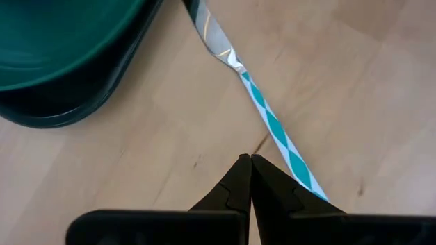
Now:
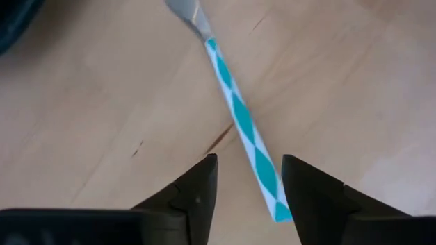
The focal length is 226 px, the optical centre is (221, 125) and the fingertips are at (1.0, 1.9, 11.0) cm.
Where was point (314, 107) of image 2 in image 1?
[331, 114]
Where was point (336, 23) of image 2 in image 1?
[339, 47]
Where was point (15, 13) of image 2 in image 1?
[111, 77]
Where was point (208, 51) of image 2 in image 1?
[243, 82]
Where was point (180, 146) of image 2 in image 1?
[229, 156]
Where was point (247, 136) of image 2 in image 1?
[281, 142]
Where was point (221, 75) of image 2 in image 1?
[255, 98]
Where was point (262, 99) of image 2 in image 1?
[289, 113]
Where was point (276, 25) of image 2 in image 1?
[292, 55]
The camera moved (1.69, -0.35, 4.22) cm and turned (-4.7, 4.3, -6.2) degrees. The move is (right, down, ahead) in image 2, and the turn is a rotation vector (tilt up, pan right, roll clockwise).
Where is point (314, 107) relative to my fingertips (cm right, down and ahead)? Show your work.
Match in image 1: (331, 114)
Lens distortion: small
With the camera's turn undone = (331, 114) rotated by (4.7, -4.3, 6.2) degrees = (313, 107)
Parallax in x = 313 − 314 = -1 px, too small to triangulate
Depth by eye ≈ 14.5 cm
Right of the camera = (x − centre x) × depth / focal length = (314 − 221) × 14.5 / 226 = 6.0 cm
Down from the camera = (y − centre y) × depth / focal length = (107 − 125) × 14.5 / 226 = -1.2 cm
From the fingertips = (right, down, depth) − fingertips = (6.0, -1.2, 14.5) − (1.0, 1.9, 11.0) = (5.0, -3.1, 3.5) cm
Between the fingers? no
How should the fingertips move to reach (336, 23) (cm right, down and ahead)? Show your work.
Match in image 1: (339, 47)
Lens distortion: small
With the camera's turn undone = (339, 47) rotated by (4.7, -4.3, 6.2) degrees = (330, 41)
Parallax in y = 41 − 23 = 18 px
Pixels from centre = 41 − 125 = -84 px
Depth = (focal length × move down − pixels from centre × move ahead) / parallax = (226 × (-0.35) − (-84) × 4.22) / 18 = (-79.1 − (-354.48)) / 18 = 275.38 / 18 = 15.3 cm
Right of the camera = (x − centre x) × depth / focal length = (336 − 221) × 15.3 / 226 = 7.8 cm
Down from the camera = (y − centre y) × depth / focal length = (23 − 125) × 15.3 / 226 = -6.9 cm
From the fingertips = (right, down, depth) − fingertips = (7.8, -6.9, 15.3) − (1.0, 1.9, 11.0) = (6.8, -8.8, 4.3) cm
Between the fingers? no
